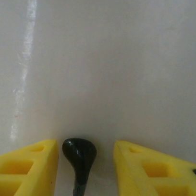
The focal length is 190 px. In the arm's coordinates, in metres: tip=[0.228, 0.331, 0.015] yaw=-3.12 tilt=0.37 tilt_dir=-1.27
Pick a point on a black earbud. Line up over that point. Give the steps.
Black earbud: at (80, 155)
Where the gripper would land: (86, 148)
Gap right in the picture ≈ -0.002 m
Gap up in the picture ≈ 0.001 m
Picture right, in the arm's axes = (cos(yaw), sin(yaw)) = (cos(-3.12), sin(-3.12)) = (-1.000, -0.022)
Picture up, in the arm's axes = (-sin(yaw), cos(yaw)) = (0.022, -1.000)
Move = gap right * picture right + gap up * picture up = -0.002 * (-1.000, -0.022) + 0.001 * (0.022, -1.000) = (0.002, -0.001) m
Target = tip + move = (0.228, 0.331) + (0.002, -0.001) = (0.230, 0.330) m
Distance to move = sqrt(0.002^2 + (-0.001)^2) = 0.002 m
Lined up already (within 0.02 m)? 0.002 < 0.02, so yes
